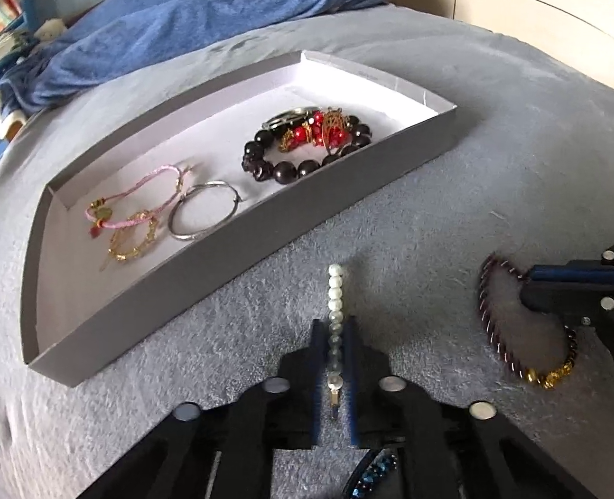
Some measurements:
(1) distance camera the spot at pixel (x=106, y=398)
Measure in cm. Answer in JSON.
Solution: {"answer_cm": 10.7}
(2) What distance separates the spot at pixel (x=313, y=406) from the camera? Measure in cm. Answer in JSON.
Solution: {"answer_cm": 7.2}
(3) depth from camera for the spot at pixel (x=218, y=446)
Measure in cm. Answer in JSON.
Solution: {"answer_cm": 6.3}
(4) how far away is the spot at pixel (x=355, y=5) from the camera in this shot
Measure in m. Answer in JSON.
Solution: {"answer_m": 0.692}
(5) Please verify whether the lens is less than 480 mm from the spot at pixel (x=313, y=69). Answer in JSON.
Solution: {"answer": true}
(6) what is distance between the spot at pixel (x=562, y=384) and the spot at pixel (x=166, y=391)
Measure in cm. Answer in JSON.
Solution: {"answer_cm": 17.9}
